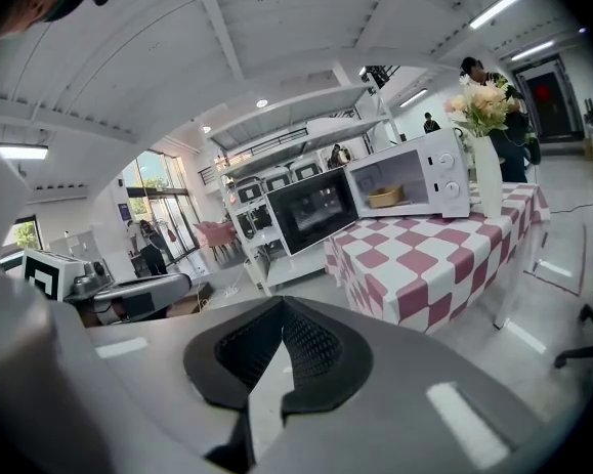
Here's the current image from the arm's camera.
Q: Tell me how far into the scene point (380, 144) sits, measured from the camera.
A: Around 1761 millimeters.
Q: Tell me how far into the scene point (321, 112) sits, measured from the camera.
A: Around 1639 millimeters.
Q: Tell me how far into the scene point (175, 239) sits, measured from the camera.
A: Around 4016 millimeters.
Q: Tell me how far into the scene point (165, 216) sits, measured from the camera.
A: Around 3928 millimeters.
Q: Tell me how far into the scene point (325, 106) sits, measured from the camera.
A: Around 1511 millimeters.
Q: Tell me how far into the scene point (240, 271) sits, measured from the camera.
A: Around 2200 millimeters.
